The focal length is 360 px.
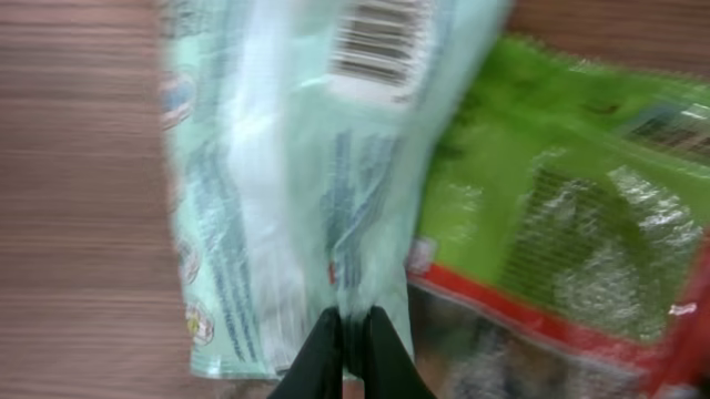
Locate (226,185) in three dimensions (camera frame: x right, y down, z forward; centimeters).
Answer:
(-3.8, -0.4, 10.7)

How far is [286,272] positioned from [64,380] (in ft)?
0.323

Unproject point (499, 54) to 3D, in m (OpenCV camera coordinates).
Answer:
(0.041, -0.042, 0.102)

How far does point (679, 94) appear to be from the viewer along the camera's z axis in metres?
0.090

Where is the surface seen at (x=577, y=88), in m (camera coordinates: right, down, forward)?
(0.060, -0.031, 0.097)

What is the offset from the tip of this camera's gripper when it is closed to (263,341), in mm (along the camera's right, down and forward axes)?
(-29, 12, 21)

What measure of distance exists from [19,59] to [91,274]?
0.241 feet

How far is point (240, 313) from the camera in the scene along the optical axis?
0.115 metres

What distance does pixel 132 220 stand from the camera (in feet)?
0.400

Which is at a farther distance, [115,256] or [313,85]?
[115,256]

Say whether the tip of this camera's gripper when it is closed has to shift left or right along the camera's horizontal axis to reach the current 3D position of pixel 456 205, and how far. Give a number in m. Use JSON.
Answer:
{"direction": "right", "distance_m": 0.031}

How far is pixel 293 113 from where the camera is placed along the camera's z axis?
0.102 meters

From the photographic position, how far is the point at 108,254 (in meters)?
0.124

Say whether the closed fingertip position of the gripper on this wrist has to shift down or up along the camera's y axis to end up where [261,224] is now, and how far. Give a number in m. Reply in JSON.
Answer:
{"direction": "up", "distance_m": 0.027}

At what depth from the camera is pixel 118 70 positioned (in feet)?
0.377

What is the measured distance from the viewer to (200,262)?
0.114 m

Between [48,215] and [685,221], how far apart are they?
20.2cm

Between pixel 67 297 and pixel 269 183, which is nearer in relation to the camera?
pixel 269 183

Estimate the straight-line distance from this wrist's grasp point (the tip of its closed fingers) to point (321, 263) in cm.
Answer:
2.1

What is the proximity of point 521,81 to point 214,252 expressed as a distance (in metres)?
0.104

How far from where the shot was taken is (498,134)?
0.104m

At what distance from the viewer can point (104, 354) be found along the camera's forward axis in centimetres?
12.9

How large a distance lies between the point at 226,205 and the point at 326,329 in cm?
5.1
